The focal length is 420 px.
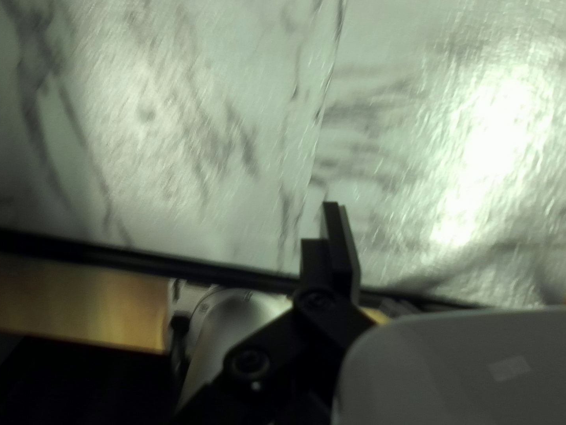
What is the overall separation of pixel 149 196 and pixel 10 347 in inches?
21.46

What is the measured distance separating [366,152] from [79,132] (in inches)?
11.05

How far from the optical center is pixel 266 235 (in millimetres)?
461

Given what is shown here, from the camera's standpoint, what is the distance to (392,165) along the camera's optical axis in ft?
1.366

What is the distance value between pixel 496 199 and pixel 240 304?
0.290 m

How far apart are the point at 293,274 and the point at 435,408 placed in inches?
16.65

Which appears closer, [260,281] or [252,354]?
[252,354]

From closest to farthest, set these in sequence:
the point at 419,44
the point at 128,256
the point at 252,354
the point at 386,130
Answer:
1. the point at 252,354
2. the point at 419,44
3. the point at 386,130
4. the point at 128,256

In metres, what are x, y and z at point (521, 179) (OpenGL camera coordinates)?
(0.234, 0.032, -0.414)

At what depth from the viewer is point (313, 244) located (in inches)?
5.17

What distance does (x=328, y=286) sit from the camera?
0.107 m

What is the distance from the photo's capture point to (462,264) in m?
0.463

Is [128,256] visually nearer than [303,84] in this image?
No

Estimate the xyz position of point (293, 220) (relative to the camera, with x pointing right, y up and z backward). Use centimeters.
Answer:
(1.1, -0.8, -45.1)

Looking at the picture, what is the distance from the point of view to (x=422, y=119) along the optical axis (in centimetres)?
39.4

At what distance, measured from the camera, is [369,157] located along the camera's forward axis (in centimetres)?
41.4

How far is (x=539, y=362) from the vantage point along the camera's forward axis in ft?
0.219

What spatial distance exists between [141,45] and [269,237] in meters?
0.222

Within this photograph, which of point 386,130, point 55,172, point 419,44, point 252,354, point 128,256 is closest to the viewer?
point 252,354

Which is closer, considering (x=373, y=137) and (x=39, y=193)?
(x=373, y=137)

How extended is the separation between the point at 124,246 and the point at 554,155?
452mm

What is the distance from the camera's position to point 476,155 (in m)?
0.406

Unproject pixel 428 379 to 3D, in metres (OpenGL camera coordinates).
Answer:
(0.023, -0.026, -0.066)
